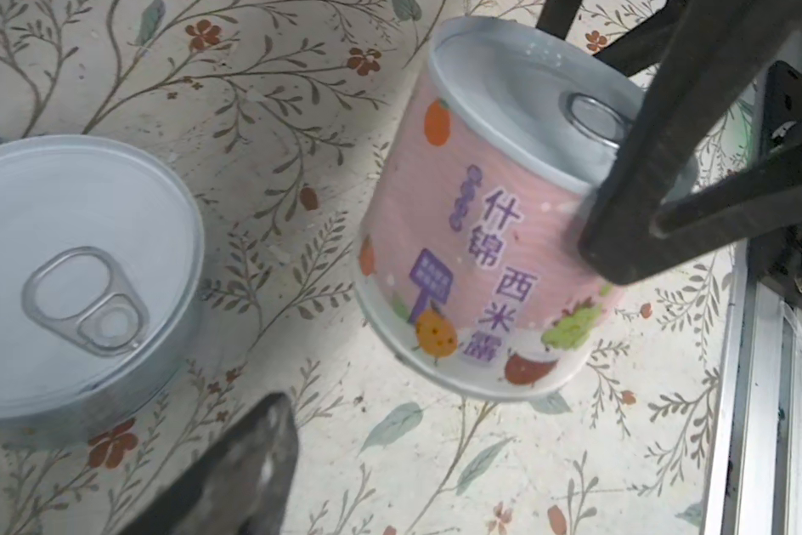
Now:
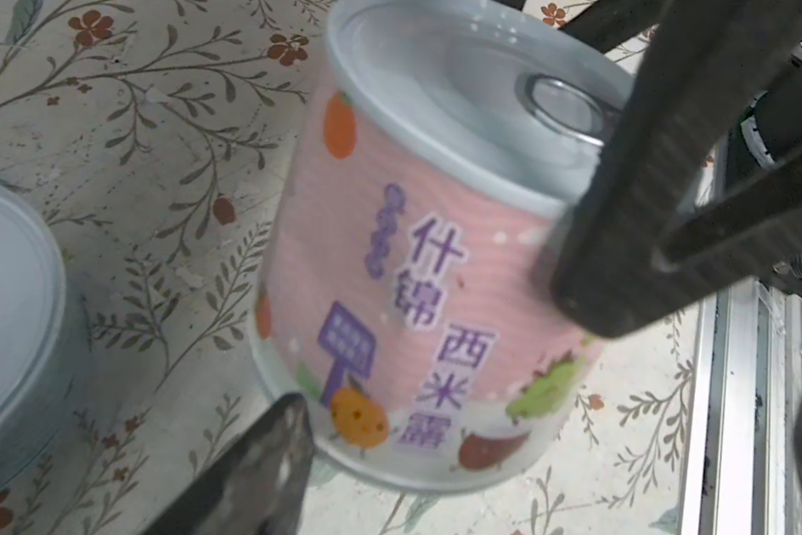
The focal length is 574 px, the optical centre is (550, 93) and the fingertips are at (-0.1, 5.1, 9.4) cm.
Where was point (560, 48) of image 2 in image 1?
[594, 73]
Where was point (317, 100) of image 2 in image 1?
[419, 100]
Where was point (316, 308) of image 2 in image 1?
[409, 252]
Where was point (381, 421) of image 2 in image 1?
[452, 336]
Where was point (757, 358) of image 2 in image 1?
[781, 374]
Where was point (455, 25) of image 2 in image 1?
[515, 50]
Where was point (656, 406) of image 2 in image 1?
[684, 407]
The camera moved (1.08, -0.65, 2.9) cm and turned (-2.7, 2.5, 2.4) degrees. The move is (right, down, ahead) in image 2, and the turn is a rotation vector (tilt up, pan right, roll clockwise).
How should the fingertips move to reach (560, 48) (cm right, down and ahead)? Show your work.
Same point in image 1: (594, 73)
Lens distortion: small
Corrected for the turn = (594, 73) rotated by (2.7, -2.5, -2.4) degrees = (568, 45)
Disparity in x = 568 - 560 = 8 px, too small to triangulate
Estimated depth ≈ 13.6 cm
Right of the camera = (x - centre x) · depth / focal length = (560 - 550) · 13.6 / 574 = 0.2 cm
Down from the camera = (y - centre y) · depth / focal length = (48 - 93) · 13.6 / 574 = -1.1 cm
Offset = (right, down, depth) - fingertips = (0.2, -1.1, 13.6) - (-0.1, 5.1, 9.4) = (0.3, -6.2, 4.2) cm
Between the fingers? no
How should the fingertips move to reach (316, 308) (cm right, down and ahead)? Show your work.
Same point in image 1: (409, 252)
Lens distortion: small
Corrected for the turn = (409, 252) rotated by (2.7, -2.5, -2.4) degrees = (390, 231)
Disparity in y = 231 - 308 = -77 px
Pixels from centre = 231 - 93 = 138 px
Depth = (focal length · move down - pixels from centre · move ahead) / disparity = (574 · (-0.65) - 138 · 2.9) / (-77) = (-373.1 - 400.2) / (-77) = -773.3 / (-77) = 10.0 cm
Right of the camera ≈ -4.1 cm
Down from the camera ≈ 3.5 cm
Offset = (right, down, depth) - fingertips = (-4.1, 3.5, 10.0) - (-0.1, 5.1, 9.4) = (-4.0, -1.6, 0.6) cm
Between the fingers? maybe
